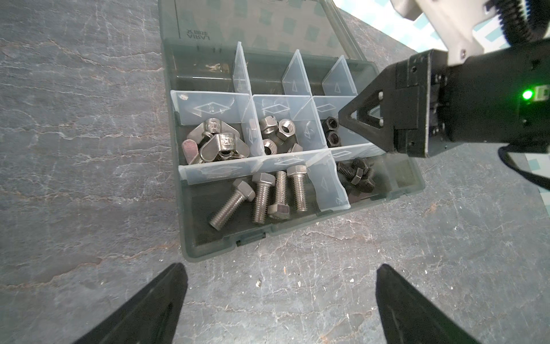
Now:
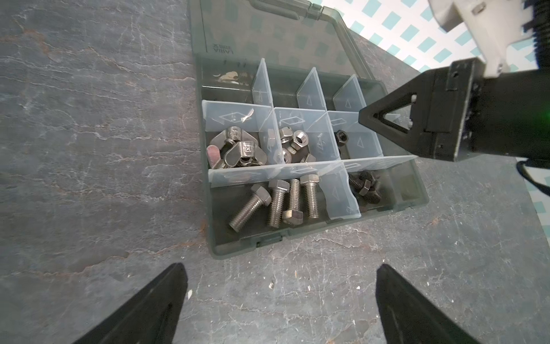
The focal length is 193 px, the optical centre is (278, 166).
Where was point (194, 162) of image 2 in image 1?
[171, 159]
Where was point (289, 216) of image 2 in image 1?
[274, 210]
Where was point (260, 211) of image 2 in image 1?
[244, 207]
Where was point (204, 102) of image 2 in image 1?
[173, 93]
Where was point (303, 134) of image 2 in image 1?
[289, 123]
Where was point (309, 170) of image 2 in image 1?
[296, 160]
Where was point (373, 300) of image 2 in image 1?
[368, 293]
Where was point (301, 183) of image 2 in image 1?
[288, 175]
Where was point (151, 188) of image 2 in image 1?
[123, 189]
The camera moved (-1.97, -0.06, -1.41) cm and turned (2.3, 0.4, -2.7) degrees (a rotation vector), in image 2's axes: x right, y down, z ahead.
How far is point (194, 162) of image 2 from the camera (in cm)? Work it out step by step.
Same point in image 1: (171, 159)
Lens distortion: small
With the camera's turn undone = (171, 159) rotated by (-2.3, -0.4, 2.7) degrees = (170, 162)
Shift in x = 170 - 194 = -24 px
Pixels from centre = 170 - 278 = -108 px
Depth = (focal length * move right - pixels from centre * move ahead) / shift = (193 * (-1.97) - (-108) * (-1.41)) / (-24) = (-380.21 - 152.28) / (-24) = -532.49 / (-24) = 22.2 cm
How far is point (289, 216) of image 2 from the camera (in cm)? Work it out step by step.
Same point in image 1: (274, 210)
Lens distortion: small
With the camera's turn undone = (274, 210) rotated by (-2.3, -0.4, 2.7) degrees = (270, 218)
Shift in x = 270 - 289 = -19 px
Pixels from centre = 270 - 278 = -8 px
Depth = (focal length * move right - pixels from centre * move ahead) / shift = (193 * (-1.97) - (-8) * (-1.41)) / (-19) = (-380.21 - 11.28) / (-19) = -391.49 / (-19) = 20.6 cm
